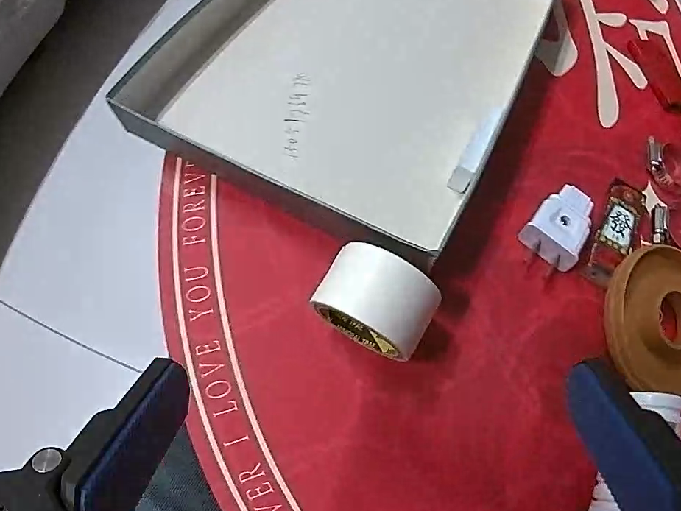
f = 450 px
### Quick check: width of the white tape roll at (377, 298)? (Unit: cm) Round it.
5

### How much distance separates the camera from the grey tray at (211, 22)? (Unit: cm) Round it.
27

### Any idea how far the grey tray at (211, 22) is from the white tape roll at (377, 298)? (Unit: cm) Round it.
22

